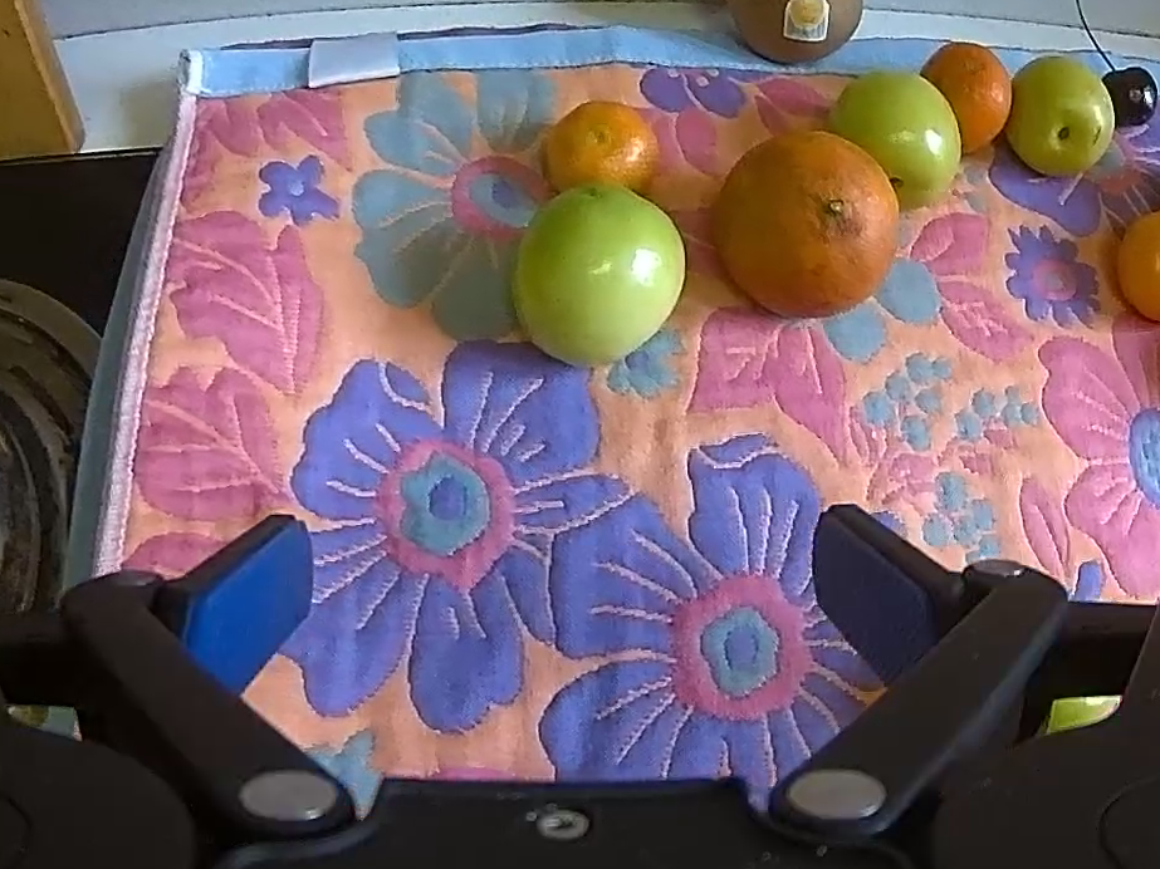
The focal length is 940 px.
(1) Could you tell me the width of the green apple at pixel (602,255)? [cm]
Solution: I'd put it at 5 cm.
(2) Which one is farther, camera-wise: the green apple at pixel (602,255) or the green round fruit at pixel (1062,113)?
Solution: The green round fruit, I'd say.
